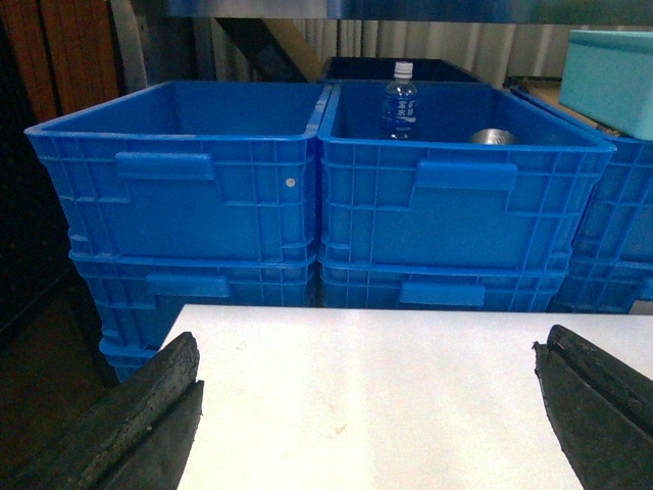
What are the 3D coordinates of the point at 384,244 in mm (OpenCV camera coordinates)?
(59, -12, 500)

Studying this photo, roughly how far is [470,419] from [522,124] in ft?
1.59

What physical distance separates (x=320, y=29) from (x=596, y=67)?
145.2cm

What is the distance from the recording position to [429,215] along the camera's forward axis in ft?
1.56

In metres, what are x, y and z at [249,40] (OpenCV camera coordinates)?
(-0.245, -0.613, 1.176)

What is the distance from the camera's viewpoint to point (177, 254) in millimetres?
509

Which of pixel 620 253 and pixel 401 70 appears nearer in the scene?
pixel 620 253

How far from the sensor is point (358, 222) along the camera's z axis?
0.49 m

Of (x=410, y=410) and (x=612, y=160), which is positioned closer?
(x=410, y=410)

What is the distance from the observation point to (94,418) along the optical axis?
7.5cm

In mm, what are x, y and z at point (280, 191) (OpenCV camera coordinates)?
(-62, -71, 462)

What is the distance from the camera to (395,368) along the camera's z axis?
0.44m

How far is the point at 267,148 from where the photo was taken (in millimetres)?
434

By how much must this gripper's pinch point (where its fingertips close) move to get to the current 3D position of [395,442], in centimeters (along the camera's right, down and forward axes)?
(4.4, 14.3, 26.2)

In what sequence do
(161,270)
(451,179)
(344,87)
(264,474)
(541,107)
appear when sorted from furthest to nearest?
(344,87) > (541,107) > (161,270) > (451,179) > (264,474)

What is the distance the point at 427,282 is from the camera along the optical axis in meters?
0.52

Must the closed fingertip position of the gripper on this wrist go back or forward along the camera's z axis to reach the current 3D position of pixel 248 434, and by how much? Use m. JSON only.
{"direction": "forward", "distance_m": 0.267}

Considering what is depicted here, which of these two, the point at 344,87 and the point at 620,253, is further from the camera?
the point at 344,87

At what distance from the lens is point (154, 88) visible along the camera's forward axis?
2.313 feet

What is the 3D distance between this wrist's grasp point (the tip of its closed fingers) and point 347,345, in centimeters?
37.6

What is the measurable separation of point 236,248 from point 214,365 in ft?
0.46

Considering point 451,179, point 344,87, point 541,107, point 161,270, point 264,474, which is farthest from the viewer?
point 344,87

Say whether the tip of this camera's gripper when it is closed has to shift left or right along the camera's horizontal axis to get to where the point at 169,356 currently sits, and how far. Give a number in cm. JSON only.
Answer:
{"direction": "left", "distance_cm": 4.5}

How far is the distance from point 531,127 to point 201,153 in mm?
484

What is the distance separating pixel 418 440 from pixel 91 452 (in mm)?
343

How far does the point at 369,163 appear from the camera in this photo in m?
0.45

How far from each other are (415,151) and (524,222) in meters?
0.16
